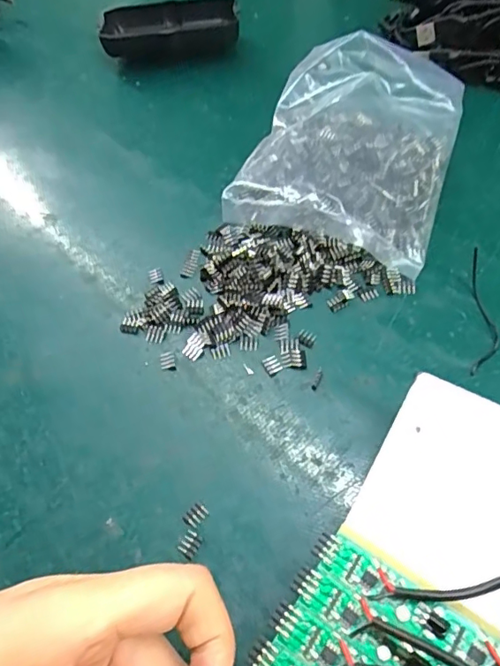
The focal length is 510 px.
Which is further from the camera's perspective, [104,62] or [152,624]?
[104,62]

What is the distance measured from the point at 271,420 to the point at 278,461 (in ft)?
0.068

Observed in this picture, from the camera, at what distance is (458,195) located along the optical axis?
0.314m

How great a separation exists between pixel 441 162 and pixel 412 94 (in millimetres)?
57

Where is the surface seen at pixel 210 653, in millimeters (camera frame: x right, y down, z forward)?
(-12, 96, 154)

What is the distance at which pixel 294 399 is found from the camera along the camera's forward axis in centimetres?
25.2

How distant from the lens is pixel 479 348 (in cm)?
26.1

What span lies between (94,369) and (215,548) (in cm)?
11.2

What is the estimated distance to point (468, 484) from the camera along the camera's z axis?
195 mm

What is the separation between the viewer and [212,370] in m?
0.265

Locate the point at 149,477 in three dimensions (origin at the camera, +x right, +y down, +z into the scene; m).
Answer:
(-0.047, 0.067, 0.238)

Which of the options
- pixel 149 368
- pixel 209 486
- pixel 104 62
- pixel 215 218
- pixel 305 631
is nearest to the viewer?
pixel 305 631

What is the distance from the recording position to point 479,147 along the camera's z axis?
33.9cm

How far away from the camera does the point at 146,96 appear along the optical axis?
1.307 feet

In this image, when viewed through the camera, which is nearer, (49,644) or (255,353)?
(49,644)

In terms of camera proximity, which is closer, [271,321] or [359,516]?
[359,516]

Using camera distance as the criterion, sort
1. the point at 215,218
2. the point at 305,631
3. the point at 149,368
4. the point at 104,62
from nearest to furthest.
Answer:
the point at 305,631
the point at 149,368
the point at 215,218
the point at 104,62

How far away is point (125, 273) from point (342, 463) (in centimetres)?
16.6

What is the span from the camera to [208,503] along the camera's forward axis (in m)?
0.227

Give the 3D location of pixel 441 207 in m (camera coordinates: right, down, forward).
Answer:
(0.117, -0.077, 0.312)

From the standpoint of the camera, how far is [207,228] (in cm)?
31.8

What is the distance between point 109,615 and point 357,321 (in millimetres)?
183

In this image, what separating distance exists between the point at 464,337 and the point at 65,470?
0.209 m
